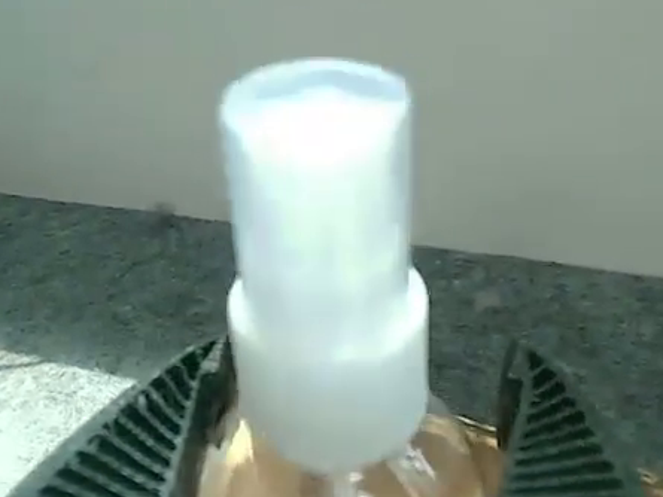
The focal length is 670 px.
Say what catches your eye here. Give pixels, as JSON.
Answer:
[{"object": "capped bottle", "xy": [321, 253]}]

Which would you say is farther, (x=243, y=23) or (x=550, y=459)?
(x=243, y=23)

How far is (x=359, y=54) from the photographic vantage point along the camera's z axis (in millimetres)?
255

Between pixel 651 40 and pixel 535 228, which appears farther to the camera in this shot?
pixel 535 228

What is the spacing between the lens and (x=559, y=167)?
25.5 centimetres

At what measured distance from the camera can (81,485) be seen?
0.086m

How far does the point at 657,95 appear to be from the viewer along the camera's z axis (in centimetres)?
23.1

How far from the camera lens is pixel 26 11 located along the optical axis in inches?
11.42

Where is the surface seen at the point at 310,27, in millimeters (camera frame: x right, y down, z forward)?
(-8, -85, 254)

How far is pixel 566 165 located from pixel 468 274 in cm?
5.6

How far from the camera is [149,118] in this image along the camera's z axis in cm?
30.1

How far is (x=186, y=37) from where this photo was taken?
27.3 centimetres

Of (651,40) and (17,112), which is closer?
(651,40)

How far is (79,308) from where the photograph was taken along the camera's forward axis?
0.877ft

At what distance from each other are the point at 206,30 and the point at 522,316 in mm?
166

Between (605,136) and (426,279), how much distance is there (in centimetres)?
8.4

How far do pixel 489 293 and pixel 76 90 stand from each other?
20.5 centimetres

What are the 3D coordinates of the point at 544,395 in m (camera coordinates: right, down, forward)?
(0.033, 0.023, 0.106)
